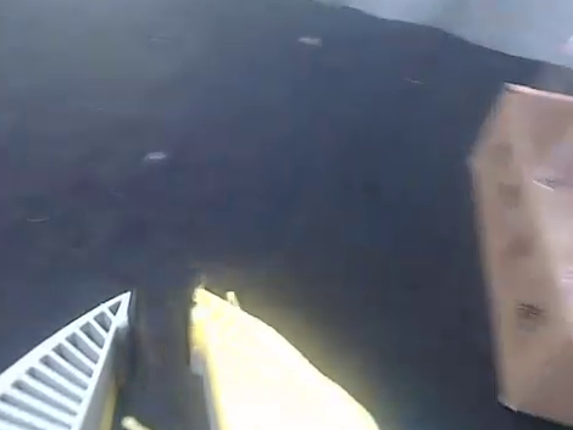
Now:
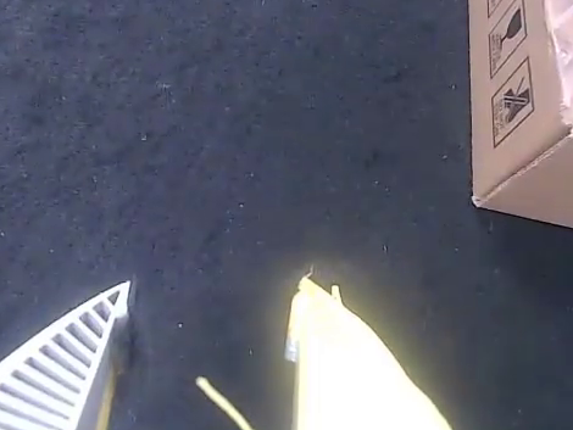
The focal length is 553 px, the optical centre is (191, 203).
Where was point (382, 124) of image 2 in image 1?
[415, 322]
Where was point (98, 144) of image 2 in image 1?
[166, 322]
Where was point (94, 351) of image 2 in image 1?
on the gripper
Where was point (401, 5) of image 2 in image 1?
[427, 217]
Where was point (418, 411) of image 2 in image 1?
on the gripper
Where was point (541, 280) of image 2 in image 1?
out of view
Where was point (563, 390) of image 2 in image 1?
out of view
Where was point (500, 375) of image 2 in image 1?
out of view
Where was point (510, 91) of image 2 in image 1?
[526, 303]
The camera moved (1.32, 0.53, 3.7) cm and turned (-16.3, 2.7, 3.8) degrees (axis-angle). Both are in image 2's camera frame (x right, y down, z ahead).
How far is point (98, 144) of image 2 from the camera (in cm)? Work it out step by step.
Match in image 1: (166, 322)
Lens distortion: small
With the camera's turn undone = (166, 322) rotated by (16.3, -2.7, -3.8) degrees = (143, 165)
Parallax in x = 143 − 98 = 45 px
Pixels from centre = 143 − 191 = -48 px
Depth = (focal length × move right − pixels from centre × move ahead) / parallax = (553 × 1.32 − (-48) × 3.7) / 45 = (729.96 − (-177.6)) / 45 = 907.56 / 45 = 20.2 cm
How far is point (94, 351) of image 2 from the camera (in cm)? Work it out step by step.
Match in image 1: it moves with the camera, so can't triangulate
Estimated depth ≈ 10.9 cm
